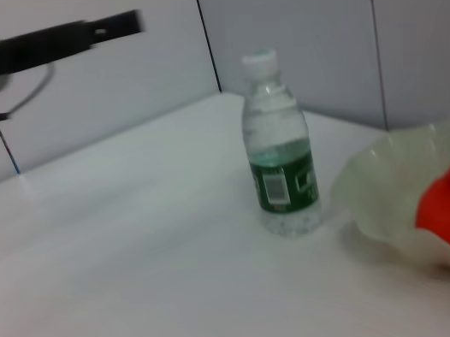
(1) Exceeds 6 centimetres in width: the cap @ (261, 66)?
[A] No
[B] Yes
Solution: A
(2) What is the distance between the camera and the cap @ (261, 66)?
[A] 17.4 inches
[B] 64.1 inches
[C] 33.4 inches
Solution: A
